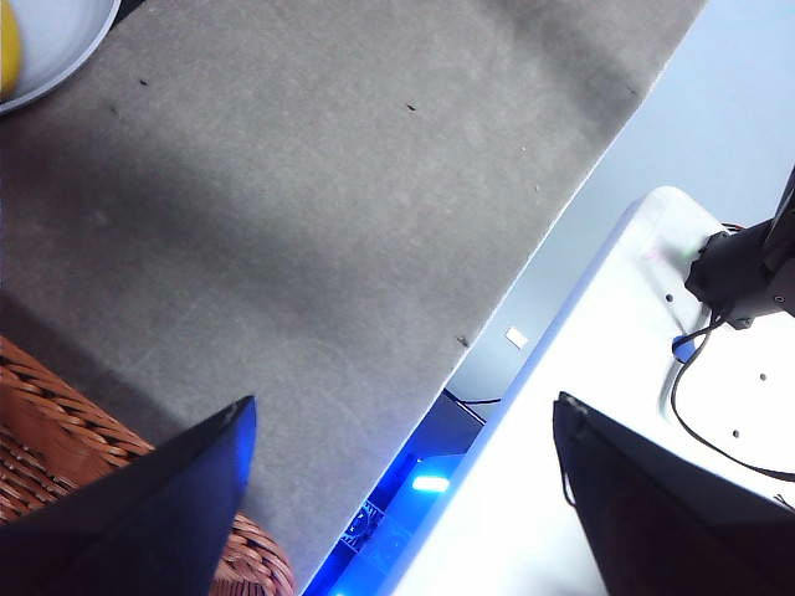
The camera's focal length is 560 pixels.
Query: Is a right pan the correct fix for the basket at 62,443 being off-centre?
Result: no
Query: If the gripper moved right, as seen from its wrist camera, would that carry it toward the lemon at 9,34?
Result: no
